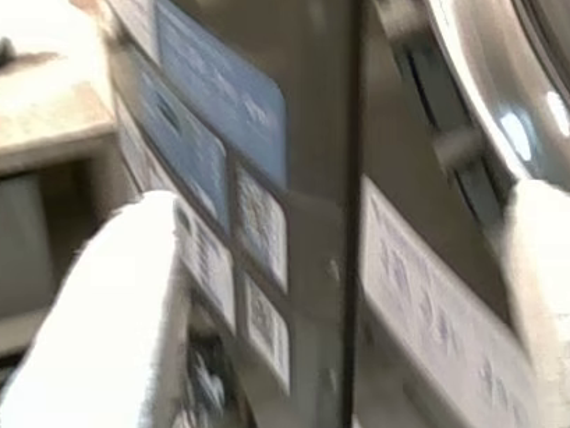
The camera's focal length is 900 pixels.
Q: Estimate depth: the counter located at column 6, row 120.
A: 146.8 cm.
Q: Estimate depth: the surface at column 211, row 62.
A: 82.3 cm.
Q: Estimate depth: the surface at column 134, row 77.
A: 110.9 cm.
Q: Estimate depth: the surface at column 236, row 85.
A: 79.3 cm.
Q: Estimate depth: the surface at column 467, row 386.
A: 52.6 cm.
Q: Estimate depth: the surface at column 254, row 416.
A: 102.6 cm.
